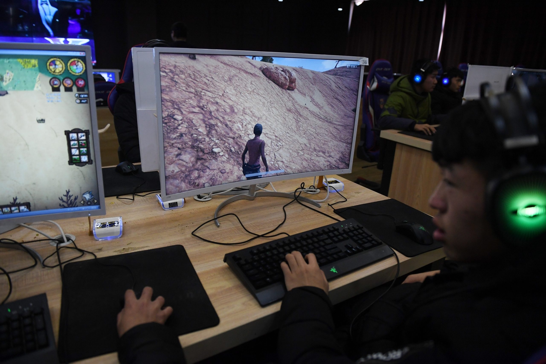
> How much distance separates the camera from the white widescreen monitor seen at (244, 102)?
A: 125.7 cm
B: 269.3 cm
A
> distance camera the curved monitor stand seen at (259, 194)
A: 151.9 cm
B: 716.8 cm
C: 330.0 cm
A
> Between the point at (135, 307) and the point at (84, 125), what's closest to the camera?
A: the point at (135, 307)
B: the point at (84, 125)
A
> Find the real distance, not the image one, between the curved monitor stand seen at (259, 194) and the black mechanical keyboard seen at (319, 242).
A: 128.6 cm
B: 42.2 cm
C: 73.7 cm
B
